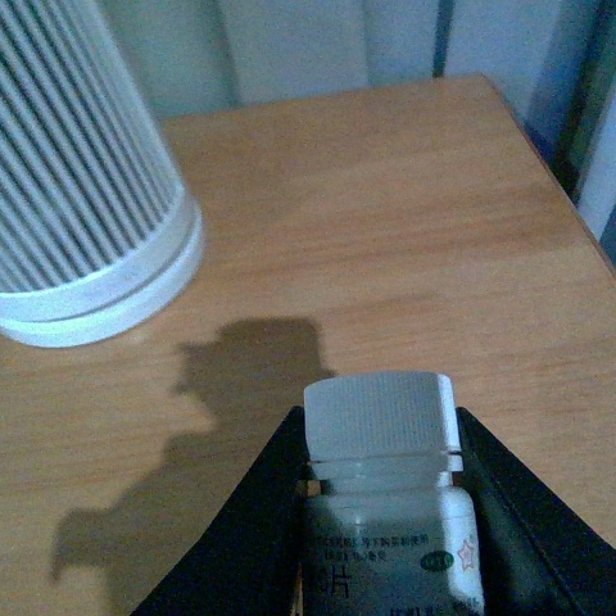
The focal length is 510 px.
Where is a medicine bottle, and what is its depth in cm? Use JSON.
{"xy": [390, 529], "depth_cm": 7.3}
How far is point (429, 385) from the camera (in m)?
0.08
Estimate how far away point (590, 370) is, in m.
0.20
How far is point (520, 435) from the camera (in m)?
0.18
